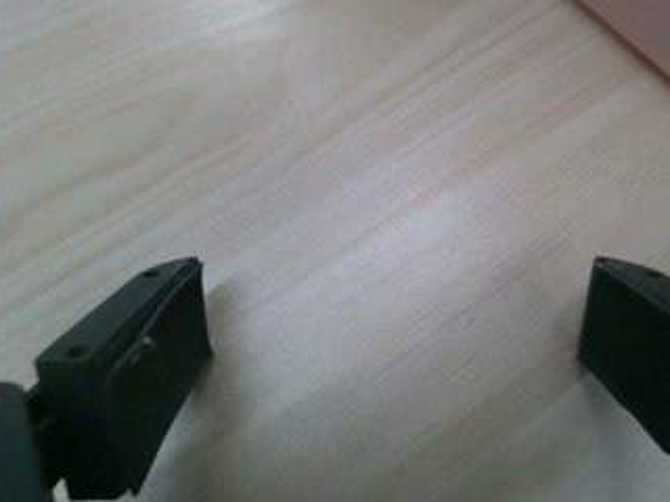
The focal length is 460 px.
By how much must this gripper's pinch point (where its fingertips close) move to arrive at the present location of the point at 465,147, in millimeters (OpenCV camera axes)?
(21, -35, 5)

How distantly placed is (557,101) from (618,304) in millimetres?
68

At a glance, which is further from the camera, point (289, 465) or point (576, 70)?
point (576, 70)

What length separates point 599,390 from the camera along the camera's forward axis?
98 mm

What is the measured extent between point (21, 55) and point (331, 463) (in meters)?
0.14

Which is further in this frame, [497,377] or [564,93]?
[564,93]

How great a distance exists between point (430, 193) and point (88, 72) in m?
0.10

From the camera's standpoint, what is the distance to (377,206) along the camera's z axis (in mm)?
113

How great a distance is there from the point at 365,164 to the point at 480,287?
1.65 inches

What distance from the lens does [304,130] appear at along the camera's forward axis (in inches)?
4.71

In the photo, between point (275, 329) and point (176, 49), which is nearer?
point (275, 329)

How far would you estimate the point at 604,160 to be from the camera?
11.6 centimetres

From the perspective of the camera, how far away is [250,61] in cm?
12.7

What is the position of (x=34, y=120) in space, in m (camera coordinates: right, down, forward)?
(-0.079, -0.035, 0.122)

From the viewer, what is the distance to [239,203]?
0.371 feet

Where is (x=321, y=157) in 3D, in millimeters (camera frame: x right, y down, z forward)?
(-3, -24, 117)

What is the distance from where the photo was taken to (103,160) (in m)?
0.12

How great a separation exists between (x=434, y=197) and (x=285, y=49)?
0.06 metres

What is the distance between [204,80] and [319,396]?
3.50 inches

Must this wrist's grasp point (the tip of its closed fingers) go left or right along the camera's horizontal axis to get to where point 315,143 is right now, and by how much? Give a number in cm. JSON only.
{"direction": "left", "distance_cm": 1.8}

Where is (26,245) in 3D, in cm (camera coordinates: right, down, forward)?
(-7.4, -0.1, 11.0)

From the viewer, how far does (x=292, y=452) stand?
95mm

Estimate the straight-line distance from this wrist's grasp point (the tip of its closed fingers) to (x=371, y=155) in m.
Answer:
0.03

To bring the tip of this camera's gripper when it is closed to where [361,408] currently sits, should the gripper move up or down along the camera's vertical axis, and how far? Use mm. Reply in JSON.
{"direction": "down", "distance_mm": 26}

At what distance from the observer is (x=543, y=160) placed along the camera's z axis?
0.382 ft
